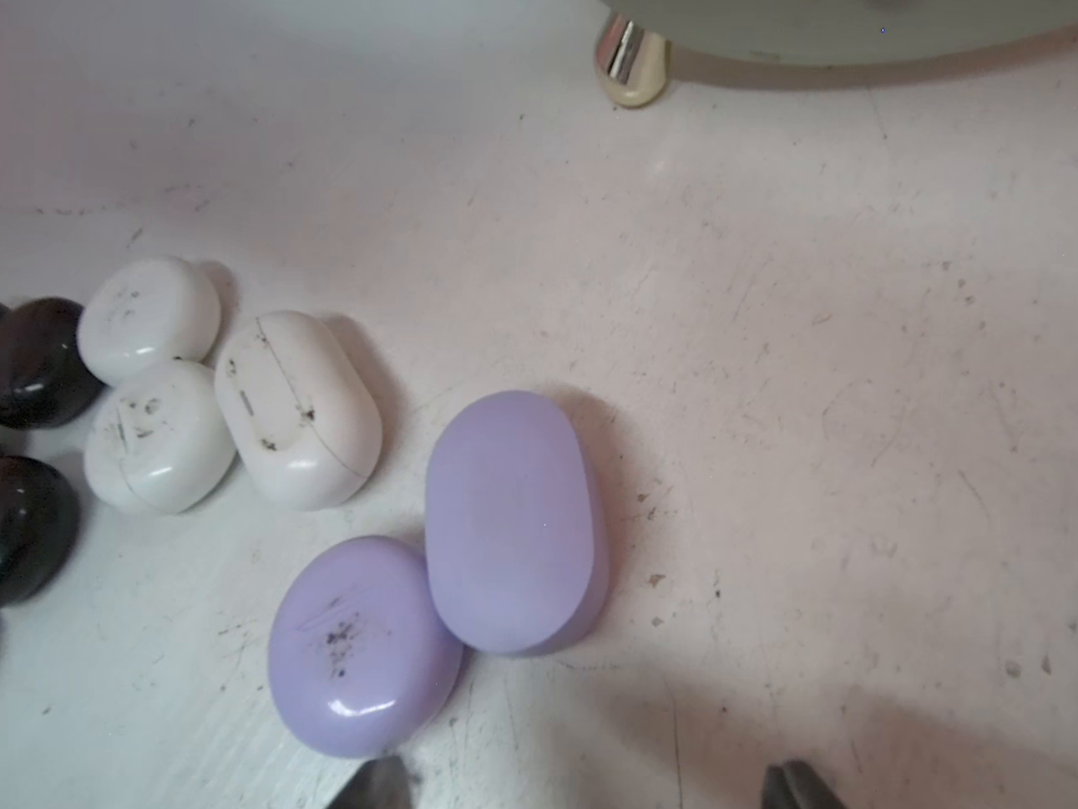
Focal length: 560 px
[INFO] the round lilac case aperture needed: 4 cm.
